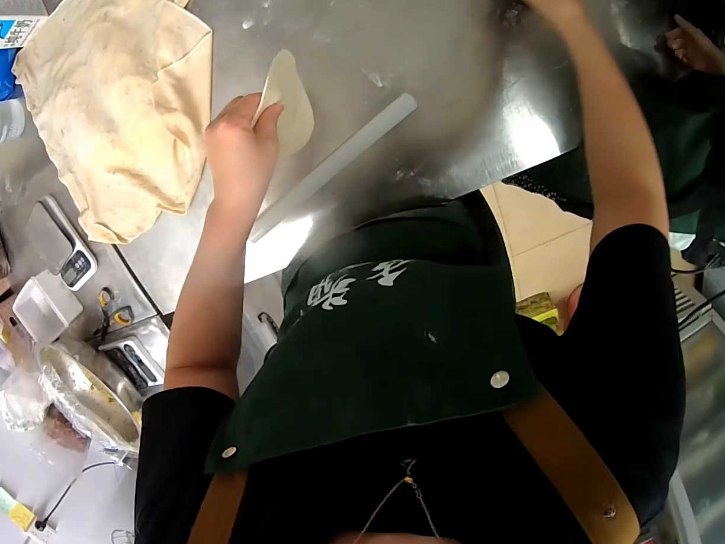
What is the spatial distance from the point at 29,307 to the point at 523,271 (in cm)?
178.5

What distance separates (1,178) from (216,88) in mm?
659

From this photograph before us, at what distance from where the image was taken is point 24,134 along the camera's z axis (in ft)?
1.54

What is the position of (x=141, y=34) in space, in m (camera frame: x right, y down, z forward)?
(-0.338, -0.376, 0.403)

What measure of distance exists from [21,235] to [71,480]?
76.3cm

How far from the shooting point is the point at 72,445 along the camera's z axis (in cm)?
75.1

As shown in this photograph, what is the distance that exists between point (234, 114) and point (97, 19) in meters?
0.39

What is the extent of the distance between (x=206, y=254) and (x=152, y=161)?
29.8 cm

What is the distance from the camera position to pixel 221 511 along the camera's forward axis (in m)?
0.19

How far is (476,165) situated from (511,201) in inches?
35.66

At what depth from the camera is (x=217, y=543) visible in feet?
0.56

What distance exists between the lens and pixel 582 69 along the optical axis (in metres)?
0.28

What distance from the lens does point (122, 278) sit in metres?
0.62

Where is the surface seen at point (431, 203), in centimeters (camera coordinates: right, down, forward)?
(10.4, -9.9, 52.9)

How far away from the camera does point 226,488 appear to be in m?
0.20

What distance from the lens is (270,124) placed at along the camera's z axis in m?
0.33

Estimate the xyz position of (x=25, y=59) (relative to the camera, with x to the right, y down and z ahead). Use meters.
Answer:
(-0.647, -0.413, 0.382)

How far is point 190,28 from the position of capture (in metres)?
0.40
